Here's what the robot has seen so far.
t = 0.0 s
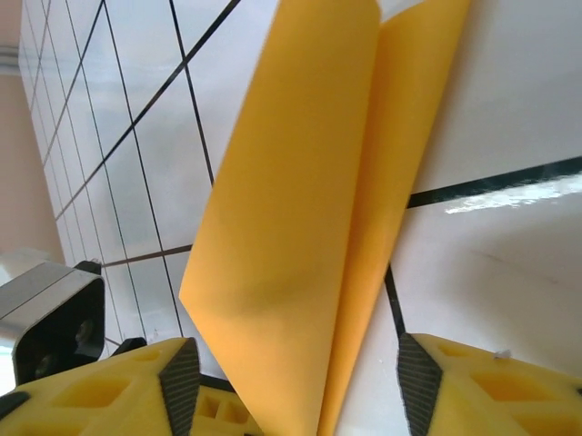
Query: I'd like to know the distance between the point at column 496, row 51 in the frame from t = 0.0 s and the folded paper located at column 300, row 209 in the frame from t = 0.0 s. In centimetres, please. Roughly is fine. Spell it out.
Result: six centimetres
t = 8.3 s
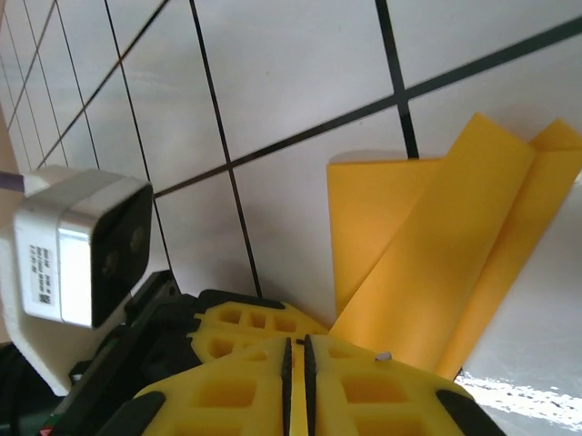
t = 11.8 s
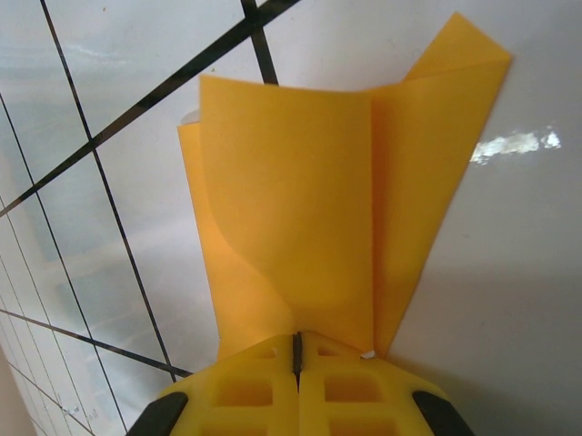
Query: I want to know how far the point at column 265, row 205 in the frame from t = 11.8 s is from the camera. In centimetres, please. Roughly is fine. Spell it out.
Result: eight centimetres
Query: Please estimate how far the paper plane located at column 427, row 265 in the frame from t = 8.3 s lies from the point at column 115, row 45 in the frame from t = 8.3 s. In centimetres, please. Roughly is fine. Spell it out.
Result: twenty-six centimetres
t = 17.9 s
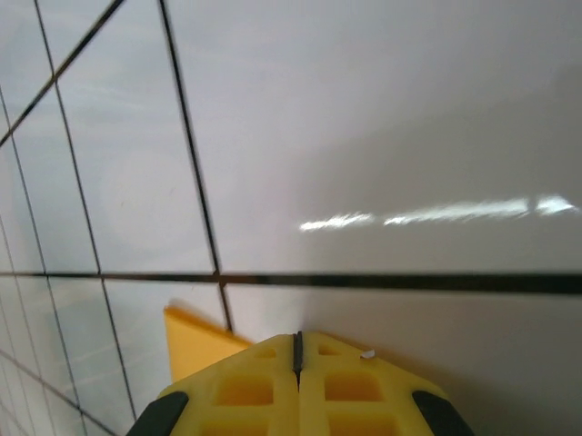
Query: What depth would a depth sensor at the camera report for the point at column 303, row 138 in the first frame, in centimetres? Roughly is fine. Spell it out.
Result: ten centimetres
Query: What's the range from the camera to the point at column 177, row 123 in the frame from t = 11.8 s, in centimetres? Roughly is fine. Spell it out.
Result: ten centimetres
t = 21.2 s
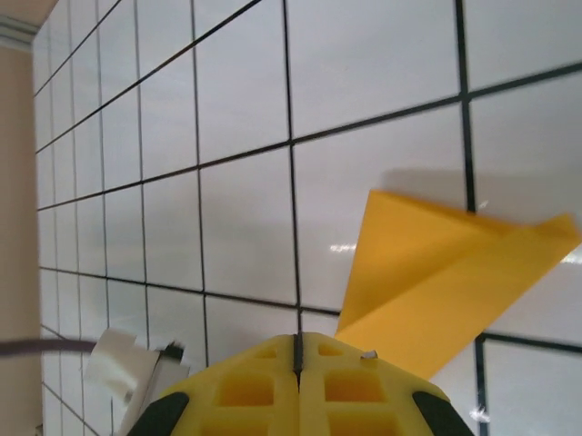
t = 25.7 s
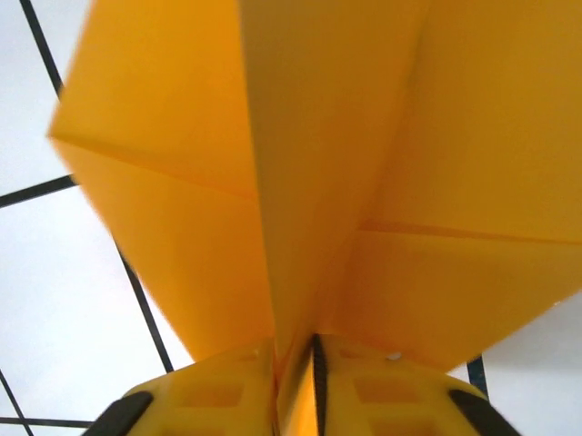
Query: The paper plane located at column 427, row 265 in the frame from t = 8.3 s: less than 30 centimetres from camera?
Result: yes
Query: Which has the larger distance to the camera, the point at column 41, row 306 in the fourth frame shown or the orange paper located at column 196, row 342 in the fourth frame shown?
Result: the point at column 41, row 306 in the fourth frame shown
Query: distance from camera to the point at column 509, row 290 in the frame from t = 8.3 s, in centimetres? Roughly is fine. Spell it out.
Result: ten centimetres
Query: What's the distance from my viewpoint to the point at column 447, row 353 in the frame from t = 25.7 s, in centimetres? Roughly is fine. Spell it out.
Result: nine centimetres
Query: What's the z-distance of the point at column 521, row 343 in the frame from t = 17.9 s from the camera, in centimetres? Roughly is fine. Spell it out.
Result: six centimetres
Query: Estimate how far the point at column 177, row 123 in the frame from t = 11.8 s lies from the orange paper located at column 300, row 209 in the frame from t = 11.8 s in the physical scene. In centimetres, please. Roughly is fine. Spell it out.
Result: five centimetres
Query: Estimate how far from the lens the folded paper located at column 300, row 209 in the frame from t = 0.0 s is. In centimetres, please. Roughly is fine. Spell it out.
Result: ten centimetres
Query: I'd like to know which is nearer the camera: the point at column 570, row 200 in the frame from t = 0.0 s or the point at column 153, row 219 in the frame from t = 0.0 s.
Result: the point at column 570, row 200 in the frame from t = 0.0 s
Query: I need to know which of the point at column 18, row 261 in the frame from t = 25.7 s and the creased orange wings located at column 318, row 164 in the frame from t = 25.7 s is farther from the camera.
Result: the point at column 18, row 261 in the frame from t = 25.7 s
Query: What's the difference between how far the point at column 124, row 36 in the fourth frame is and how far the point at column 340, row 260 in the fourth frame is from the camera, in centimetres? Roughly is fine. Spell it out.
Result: four centimetres
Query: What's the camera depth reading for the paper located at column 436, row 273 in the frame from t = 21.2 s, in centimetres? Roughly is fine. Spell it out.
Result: fourteen centimetres
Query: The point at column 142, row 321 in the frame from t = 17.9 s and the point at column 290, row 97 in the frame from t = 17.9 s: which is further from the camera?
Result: the point at column 142, row 321 in the frame from t = 17.9 s
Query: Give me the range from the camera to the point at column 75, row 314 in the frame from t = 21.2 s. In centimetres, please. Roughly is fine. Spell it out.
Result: fifty centimetres
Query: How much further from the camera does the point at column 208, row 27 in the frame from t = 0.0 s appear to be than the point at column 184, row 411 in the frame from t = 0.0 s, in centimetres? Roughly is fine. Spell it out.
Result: nine centimetres
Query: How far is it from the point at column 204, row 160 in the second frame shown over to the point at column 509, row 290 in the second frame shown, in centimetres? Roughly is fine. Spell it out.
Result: sixteen centimetres
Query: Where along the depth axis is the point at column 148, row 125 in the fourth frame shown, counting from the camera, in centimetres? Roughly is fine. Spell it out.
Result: thirteen centimetres
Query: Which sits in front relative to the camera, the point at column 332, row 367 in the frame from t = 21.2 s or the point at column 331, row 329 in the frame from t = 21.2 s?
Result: the point at column 332, row 367 in the frame from t = 21.2 s
